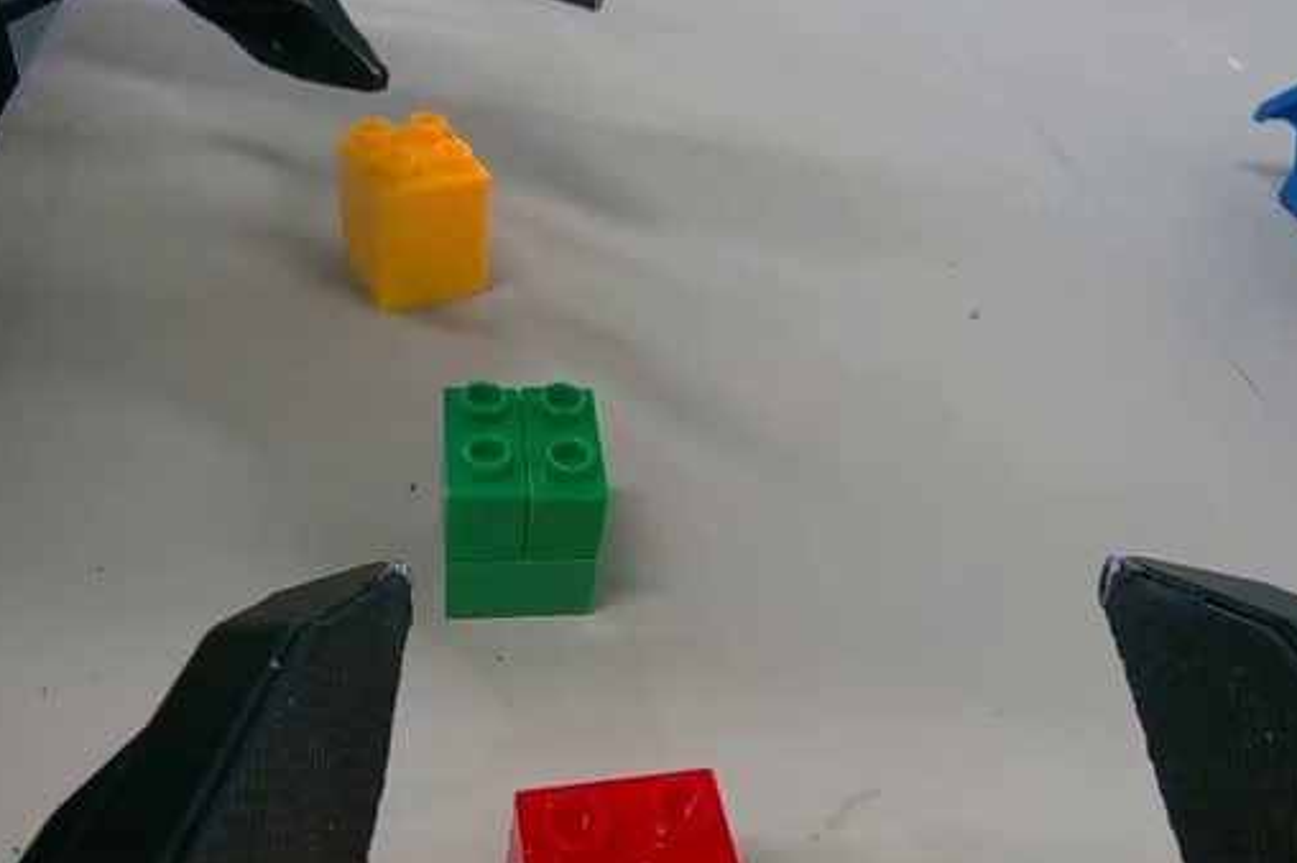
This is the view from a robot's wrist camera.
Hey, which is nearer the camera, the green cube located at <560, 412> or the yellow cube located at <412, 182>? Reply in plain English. When the green cube located at <560, 412> and the yellow cube located at <412, 182> are compared by distance to the camera, the closer is the green cube.
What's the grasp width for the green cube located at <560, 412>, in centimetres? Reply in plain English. The green cube located at <560, 412> is roughly 1.5 centimetres across.
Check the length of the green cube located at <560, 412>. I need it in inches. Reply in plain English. In the real world, the longest dimension of the green cube located at <560, 412> is about 1.4 inches.
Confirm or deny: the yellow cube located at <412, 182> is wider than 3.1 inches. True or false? False
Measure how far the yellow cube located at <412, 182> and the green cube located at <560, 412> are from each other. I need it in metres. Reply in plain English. Straight-line distance, the yellow cube located at <412, 182> to the green cube located at <560, 412>: 0.084 metres.
